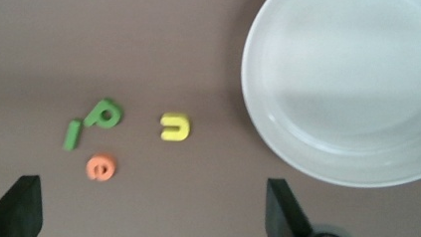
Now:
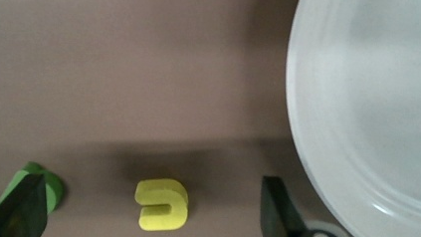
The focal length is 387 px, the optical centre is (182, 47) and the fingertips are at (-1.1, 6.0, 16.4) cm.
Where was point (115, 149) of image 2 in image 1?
[152, 93]
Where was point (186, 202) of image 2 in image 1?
[189, 125]
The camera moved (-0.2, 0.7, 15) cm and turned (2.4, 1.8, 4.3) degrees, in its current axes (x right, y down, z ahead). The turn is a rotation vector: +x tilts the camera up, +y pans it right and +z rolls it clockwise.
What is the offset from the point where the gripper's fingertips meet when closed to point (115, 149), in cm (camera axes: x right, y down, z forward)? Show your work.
Match in image 1: (152, 93)
Lens distortion: small
Corrected for the turn = (152, 93) rotated by (-2.4, -1.8, -4.3) degrees = (144, 112)
Disparity in y = 112 − 149 = -37 px
Pixels from centre = 112 − 47 = 65 px
Depth = (focal length × move down − pixels from centre × move ahead) / disparity = (387 × 0.7 − 65 × 15) / (-37) = (270.9 − 975) / (-37) = -704.1 / (-37) = 19.0 cm
Right of the camera = (x − centre x) × depth / focal length = (115 − 182) × 19.0 / 387 = -3.3 cm
Down from the camera = (y − centre y) × depth / focal length = (149 − 47) × 19.0 / 387 = 5.0 cm
Offset = (right, down, depth) − fingertips = (-3.3, 5.0, 19.0) − (-1.1, 6.0, 16.4) = (-2.2, -1.0, 2.6) cm
Between the fingers? no
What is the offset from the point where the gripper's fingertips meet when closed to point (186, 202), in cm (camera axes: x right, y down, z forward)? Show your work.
Match in image 1: (189, 125)
Lens distortion: small
Corrected for the turn = (189, 125) rotated by (-2.4, -1.8, -4.3) degrees = (183, 142)
Disparity in y = 142 − 202 = -60 px
Pixels from centre = 142 − 47 = 95 px
Depth = (focal length × move down − pixels from centre × move ahead) / disparity = (387 × 0.7 − 95 × 15) / (-60) = (270.9 − 1425) / (-60) = -1154.1 / (-60) = 19.2 cm
Right of the camera = (x − centre x) × depth / focal length = (186 − 182) × 19.2 / 387 = 0.2 cm
Down from the camera = (y − centre y) × depth / focal length = (202 − 47) × 19.2 / 387 = 7.7 cm
Offset = (right, down, depth) − fingertips = (0.2, 7.7, 19.2) − (-1.1, 6.0, 16.4) = (1.3, 1.7, 2.8) cm
Between the fingers? no
